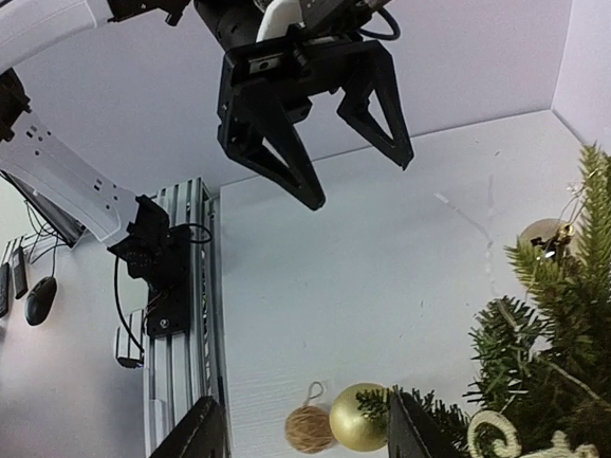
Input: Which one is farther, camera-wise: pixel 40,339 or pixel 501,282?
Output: Pixel 40,339
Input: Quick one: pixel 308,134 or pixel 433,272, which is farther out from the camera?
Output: Pixel 308,134
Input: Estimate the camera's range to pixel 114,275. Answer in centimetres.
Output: Around 58.7 centimeters
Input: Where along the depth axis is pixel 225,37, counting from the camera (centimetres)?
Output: Around 22.8 centimeters
